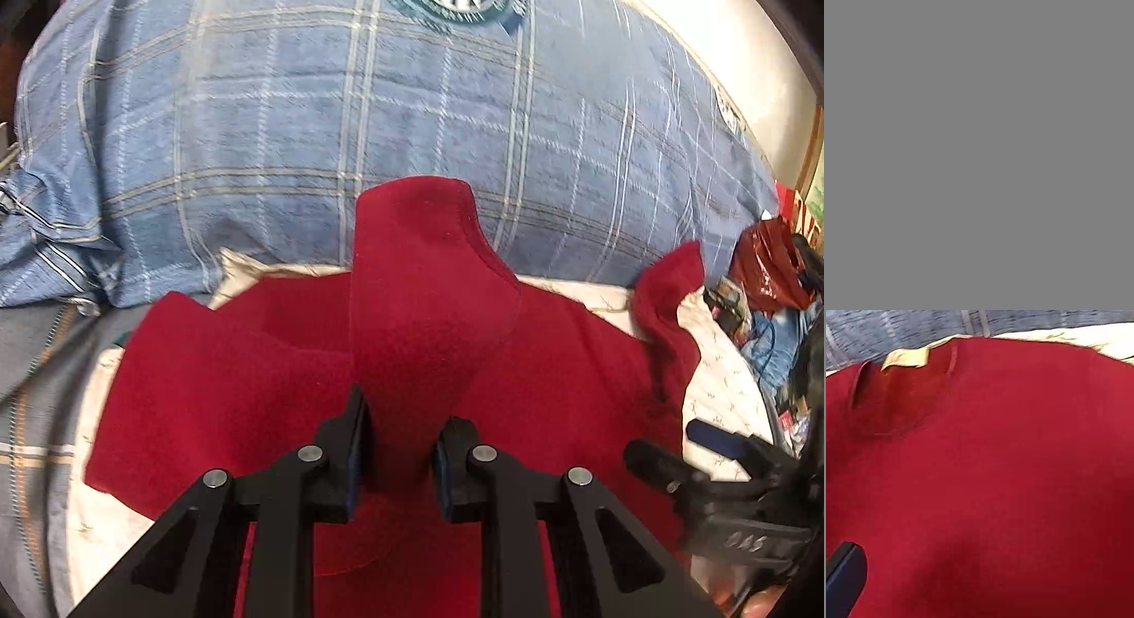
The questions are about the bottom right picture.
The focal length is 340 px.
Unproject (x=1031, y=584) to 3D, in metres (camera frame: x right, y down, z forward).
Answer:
(0.024, 0.058, 0.153)

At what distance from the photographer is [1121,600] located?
0.451ft

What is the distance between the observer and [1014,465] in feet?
0.641

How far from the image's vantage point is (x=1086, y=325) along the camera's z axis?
0.905 feet

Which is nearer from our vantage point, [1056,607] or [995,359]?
[1056,607]

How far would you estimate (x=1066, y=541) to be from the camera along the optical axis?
16.1 centimetres

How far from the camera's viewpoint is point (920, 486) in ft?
0.665

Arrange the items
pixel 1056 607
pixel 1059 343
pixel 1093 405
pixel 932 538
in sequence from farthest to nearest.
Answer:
1. pixel 1059 343
2. pixel 1093 405
3. pixel 932 538
4. pixel 1056 607

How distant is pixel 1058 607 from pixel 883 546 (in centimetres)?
10.2

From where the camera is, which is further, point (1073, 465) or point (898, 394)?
point (898, 394)

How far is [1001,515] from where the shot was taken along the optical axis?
17.8 centimetres

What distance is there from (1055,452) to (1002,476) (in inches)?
1.34

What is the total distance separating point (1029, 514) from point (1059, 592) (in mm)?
45

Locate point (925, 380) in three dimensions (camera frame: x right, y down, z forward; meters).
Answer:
(-0.044, -0.066, 0.260)

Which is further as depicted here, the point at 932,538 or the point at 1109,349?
the point at 1109,349

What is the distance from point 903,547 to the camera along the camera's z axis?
0.596 feet

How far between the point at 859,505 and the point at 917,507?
0.042m

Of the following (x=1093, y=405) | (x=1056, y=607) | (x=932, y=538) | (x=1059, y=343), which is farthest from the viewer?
(x=1059, y=343)

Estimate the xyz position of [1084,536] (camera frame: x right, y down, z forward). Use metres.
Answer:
(0.051, 0.036, 0.160)

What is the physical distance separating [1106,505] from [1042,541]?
0.126 feet

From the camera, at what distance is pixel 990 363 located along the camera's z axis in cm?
25.0

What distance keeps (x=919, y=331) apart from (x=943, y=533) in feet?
0.632

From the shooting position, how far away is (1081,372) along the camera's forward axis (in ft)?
0.738
